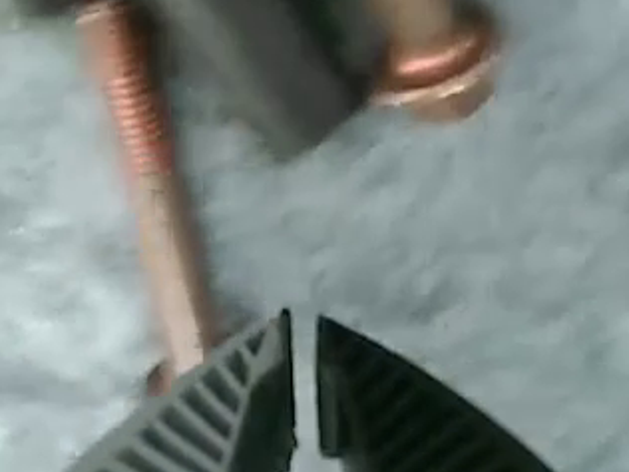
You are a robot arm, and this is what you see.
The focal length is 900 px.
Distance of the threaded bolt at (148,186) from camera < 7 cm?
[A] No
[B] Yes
A

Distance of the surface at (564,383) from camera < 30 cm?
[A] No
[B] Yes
B

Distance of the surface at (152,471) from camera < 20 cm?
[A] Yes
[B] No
A

